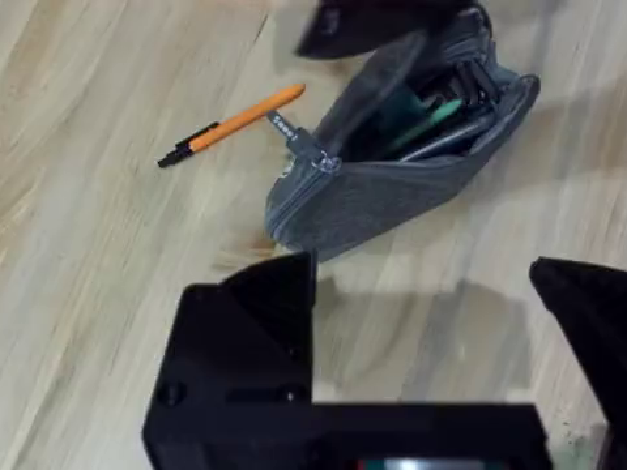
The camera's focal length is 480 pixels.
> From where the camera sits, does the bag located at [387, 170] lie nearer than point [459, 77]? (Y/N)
Y
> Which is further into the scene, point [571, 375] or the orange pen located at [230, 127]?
The orange pen located at [230, 127] is farther.
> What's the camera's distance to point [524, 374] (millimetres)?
About 365 mm.
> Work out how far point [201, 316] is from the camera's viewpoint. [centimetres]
I'd say 13.1 cm.
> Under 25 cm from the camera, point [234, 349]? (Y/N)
Y
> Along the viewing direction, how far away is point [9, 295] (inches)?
Roughly 16.6 in.
